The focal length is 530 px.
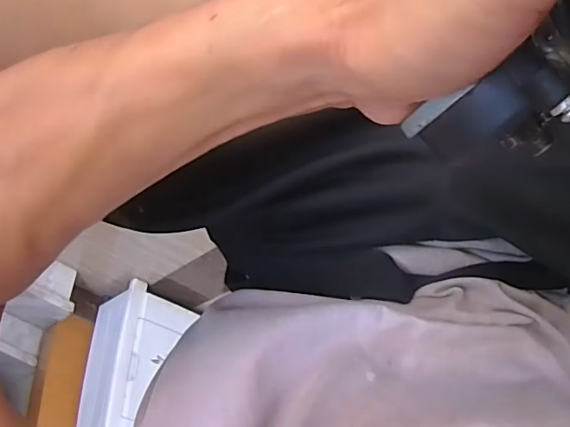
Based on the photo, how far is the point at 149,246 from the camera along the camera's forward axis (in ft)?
4.066

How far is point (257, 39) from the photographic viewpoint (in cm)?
12.9

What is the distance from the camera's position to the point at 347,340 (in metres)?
0.284

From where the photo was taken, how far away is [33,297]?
124.5cm

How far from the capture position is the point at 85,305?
137.1 cm

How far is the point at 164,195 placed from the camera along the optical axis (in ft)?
1.023

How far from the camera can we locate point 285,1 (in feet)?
0.414

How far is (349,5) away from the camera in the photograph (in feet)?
0.385

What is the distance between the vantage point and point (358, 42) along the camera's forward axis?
117 millimetres
